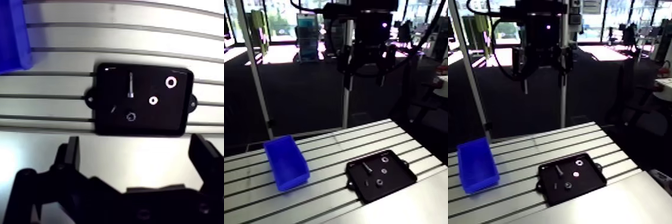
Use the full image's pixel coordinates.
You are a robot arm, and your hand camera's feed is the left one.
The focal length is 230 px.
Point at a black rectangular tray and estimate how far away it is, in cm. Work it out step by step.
Location: (174, 119)
Edges: (139, 136), (141, 64)
Size in pixels = sqrt((141 - 139)**2 + (136 - 64)**2) = 72 px
Real size ~ 15.4 cm
Distance from the camera = focal length * real size / size in pixels = 230 * 15.4 / 72 = 49.2 cm
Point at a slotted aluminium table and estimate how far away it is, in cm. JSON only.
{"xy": [52, 110], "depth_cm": 48.8}
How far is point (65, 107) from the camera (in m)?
0.485
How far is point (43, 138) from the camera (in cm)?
49.7
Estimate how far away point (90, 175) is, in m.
0.532
